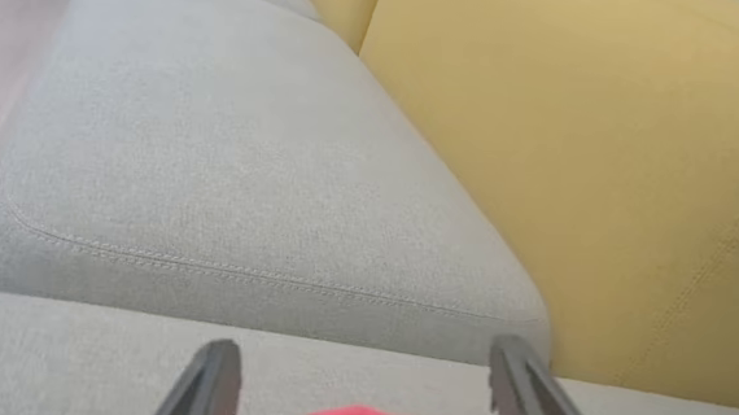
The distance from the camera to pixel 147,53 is 79.2 centimeters.
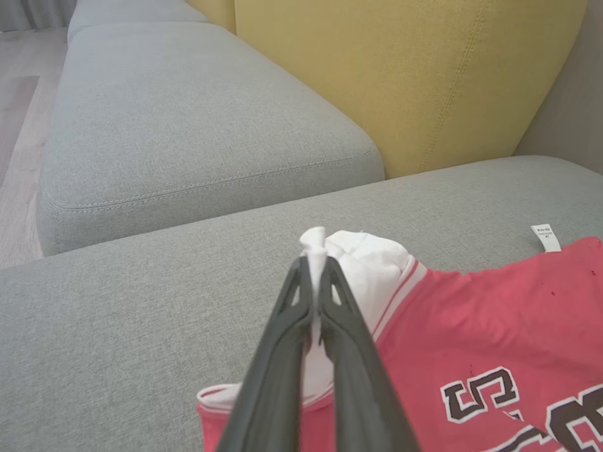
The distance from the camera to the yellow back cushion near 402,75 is 55.1 centimeters.
